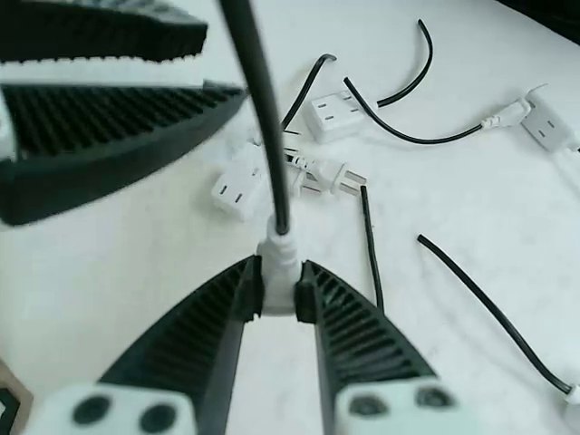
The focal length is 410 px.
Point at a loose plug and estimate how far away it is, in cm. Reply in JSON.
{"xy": [331, 172], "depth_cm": 30.3}
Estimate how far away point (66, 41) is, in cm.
9.1
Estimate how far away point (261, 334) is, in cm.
25.2
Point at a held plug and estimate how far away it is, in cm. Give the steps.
Pixel: (276, 253)
Endpoints: (262, 266), (301, 263)
Size in the image = √((301 − 262)² + (266 − 263)²) = 39 px
Actual size ≈ 1.2 cm
Depth = focal length × actual size ÷ size in the image = 410 × 1.2 ÷ 39 = 12.6 cm
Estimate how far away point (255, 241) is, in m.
0.276
